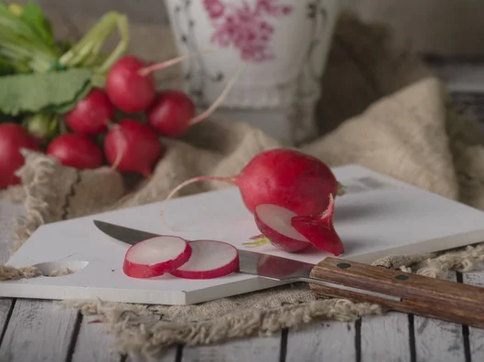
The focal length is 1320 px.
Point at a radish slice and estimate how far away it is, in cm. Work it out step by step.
Position in the image: (155, 256)
Edges: (123, 266), (189, 246)
Span in pixels = sqrt((189 - 123)^2 + (266 - 246)^2) = 69 px
True span: about 2.8 cm
Depth = focal length * true span / span in pixels = 1320 * 2.8 / 69 = 53.6 cm
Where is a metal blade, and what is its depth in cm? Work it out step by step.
Position in the image: (247, 261)
Edges: (96, 226), (398, 297)
Span in pixels = sqrt((398 - 96)^2 + (297 - 226)^2) = 310 px
True span: about 12.6 cm
Depth = focal length * true span / span in pixels = 1320 * 12.6 / 310 = 53.7 cm
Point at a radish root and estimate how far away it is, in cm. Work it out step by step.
Position in the image: (169, 63)
Edges: (137, 73), (213, 50)
Span in pixels = sqrt((213 - 137)^2 + (73 - 50)^2) = 79 px
True span: about 4.1 cm
Depth = focal length * true span / span in pixels = 1320 * 4.1 / 79 = 68.5 cm
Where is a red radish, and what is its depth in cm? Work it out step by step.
Position in the image: (282, 181)
Edges: (176, 186), (337, 183)
Span in pixels = sqrt((337 - 176)^2 + (186 - 183)^2) = 161 px
True span: about 7.0 cm
Depth = focal length * true span / span in pixels = 1320 * 7.0 / 161 = 57.4 cm
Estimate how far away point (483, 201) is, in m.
0.640
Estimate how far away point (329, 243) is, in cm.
54.0
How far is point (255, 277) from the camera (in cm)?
52.7
